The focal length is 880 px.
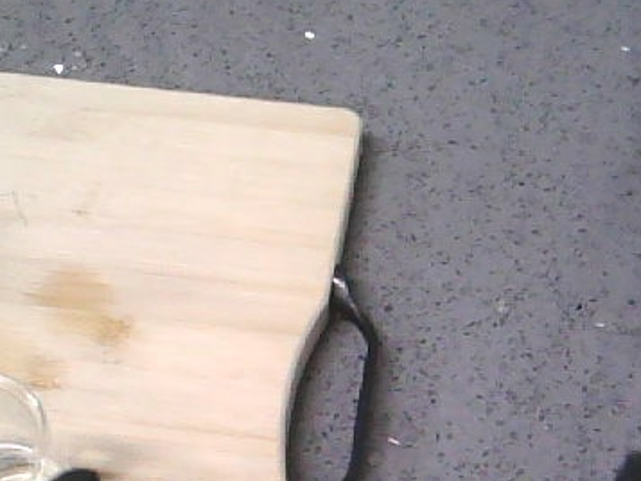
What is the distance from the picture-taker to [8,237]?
0.342 m

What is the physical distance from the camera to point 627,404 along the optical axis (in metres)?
0.307

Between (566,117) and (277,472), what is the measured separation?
0.218m

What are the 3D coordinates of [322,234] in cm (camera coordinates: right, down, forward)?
(0.1, -0.2, 33.7)

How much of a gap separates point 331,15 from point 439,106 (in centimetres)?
8.3

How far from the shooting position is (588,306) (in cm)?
33.4

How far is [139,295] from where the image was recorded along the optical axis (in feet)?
1.059

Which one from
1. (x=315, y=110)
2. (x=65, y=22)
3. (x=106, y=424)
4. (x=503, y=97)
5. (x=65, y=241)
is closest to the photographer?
(x=106, y=424)

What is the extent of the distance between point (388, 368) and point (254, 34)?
0.200 m

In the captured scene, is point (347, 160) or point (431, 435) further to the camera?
point (347, 160)

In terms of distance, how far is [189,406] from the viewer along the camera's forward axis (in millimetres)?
293

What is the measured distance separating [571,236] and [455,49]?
0.124 m

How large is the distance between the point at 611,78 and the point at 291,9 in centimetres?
16.1

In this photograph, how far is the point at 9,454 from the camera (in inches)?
11.17

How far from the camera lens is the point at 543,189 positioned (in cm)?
37.3

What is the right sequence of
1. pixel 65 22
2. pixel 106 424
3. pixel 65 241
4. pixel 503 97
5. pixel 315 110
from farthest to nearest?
pixel 65 22 > pixel 503 97 > pixel 315 110 > pixel 65 241 > pixel 106 424

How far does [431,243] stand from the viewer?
35.6 cm

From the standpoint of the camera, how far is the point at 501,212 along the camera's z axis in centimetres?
36.5

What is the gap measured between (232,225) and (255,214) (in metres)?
0.010

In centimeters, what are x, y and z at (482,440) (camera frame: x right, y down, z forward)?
(5.6, 7.0, 30.0)

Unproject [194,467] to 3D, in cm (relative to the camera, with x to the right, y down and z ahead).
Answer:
(-4.0, 7.2, 27.9)

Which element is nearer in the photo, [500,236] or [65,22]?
[500,236]

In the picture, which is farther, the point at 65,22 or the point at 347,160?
the point at 65,22
